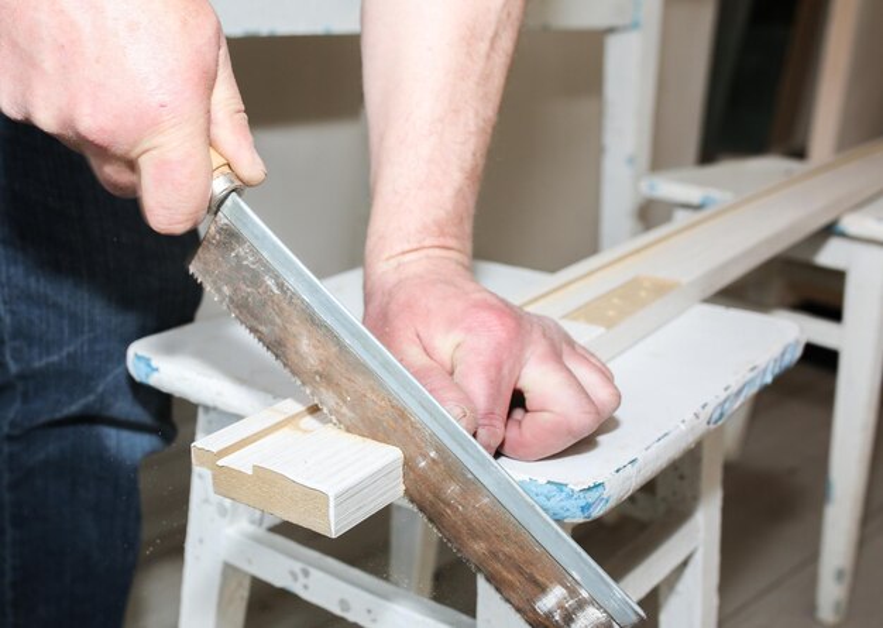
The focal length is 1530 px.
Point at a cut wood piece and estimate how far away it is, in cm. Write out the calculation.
Location: (302, 467)
Edge pixels: (192, 448), (404, 487)
Apparent span = √((404 − 192)² + (487 − 448)²) = 216 px
Physical span ≈ 8.7 cm
Depth = focal length × physical span ÷ apparent span = 1530 × 8.7 ÷ 216 = 61.6 cm
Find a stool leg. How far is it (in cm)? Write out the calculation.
Location: (705, 558)
Edge pixels: (689, 627), (705, 436)
Apparent span = √((705 − 689)² + (627 − 436)²) = 192 px
Physical span ≈ 11.3 cm
Depth = focal length × physical span ÷ apparent span = 1530 × 11.3 ÷ 192 = 90.0 cm
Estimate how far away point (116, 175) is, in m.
0.657
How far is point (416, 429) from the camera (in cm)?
62.3
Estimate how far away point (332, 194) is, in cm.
117.5
